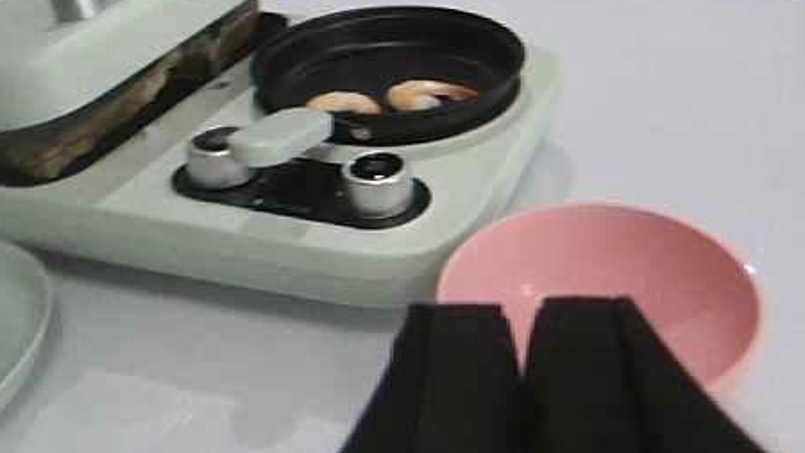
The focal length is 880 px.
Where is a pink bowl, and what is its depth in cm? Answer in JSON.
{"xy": [567, 249], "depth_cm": 40.5}
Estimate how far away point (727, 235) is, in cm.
49.9
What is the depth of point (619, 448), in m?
0.09
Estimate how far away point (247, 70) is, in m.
0.55
